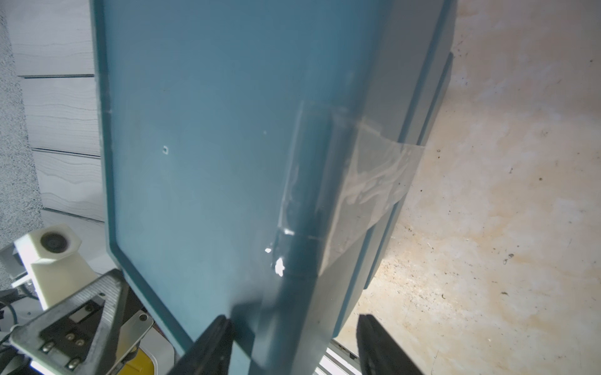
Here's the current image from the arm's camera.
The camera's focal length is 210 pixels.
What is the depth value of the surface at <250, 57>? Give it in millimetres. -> about 66 mm
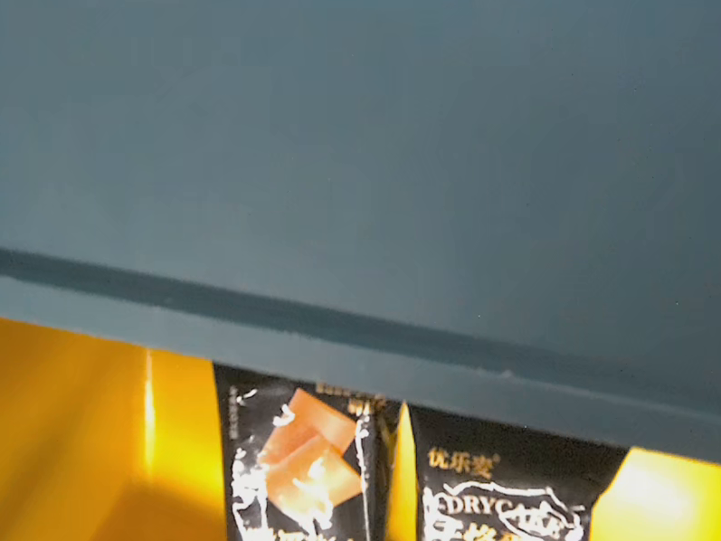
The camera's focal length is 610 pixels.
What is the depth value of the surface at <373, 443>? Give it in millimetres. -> about 151 mm
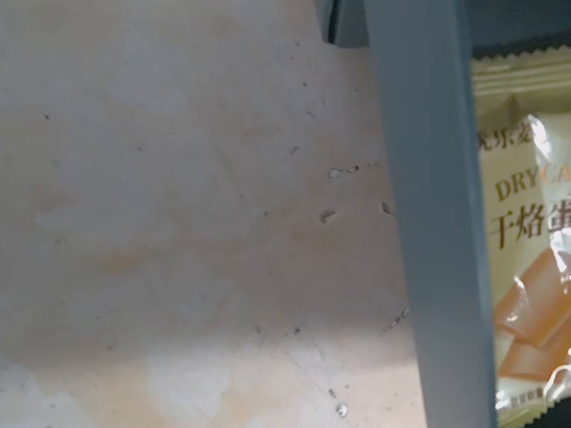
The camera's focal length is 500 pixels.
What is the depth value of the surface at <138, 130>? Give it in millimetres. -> about 187 mm
